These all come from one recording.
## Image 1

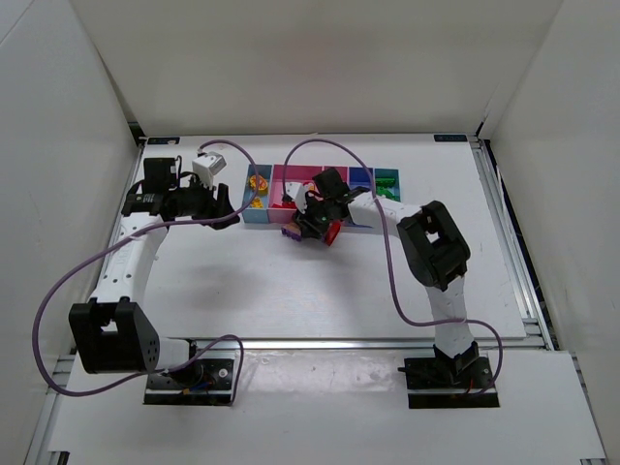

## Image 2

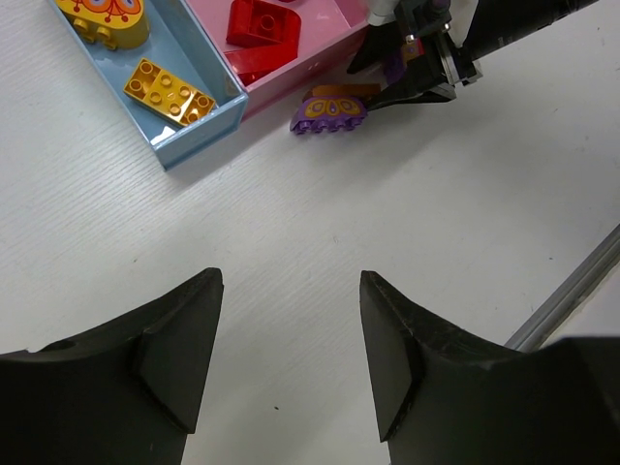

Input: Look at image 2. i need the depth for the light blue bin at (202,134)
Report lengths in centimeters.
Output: 27.4 centimeters
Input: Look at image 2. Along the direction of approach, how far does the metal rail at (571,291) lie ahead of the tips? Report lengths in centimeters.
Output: 13.9 centimeters
